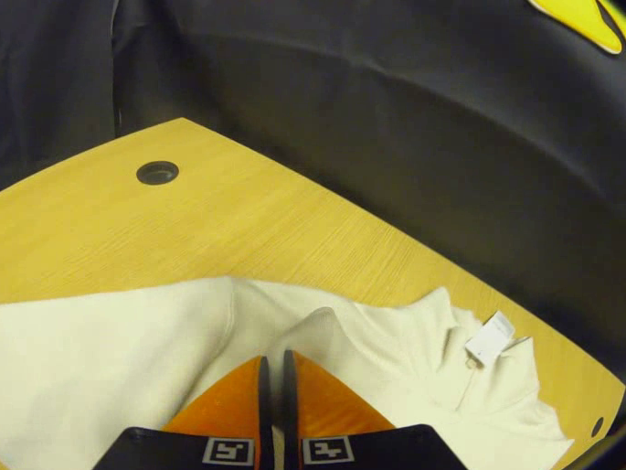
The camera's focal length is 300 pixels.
Find the distance between point column 129, row 254 and point column 148, row 358. (Unit: cm)

12.3 centimetres

Please report the distance between the lens and point column 469, row 67. (Unit: cm)

21.0 centimetres

Distance between point column 246, row 319 and point column 161, row 272 please
(Unit: cm)

9.4 centimetres

is point column 246, row 319 more distant from the lens than point column 440, row 110
(yes/no)

No

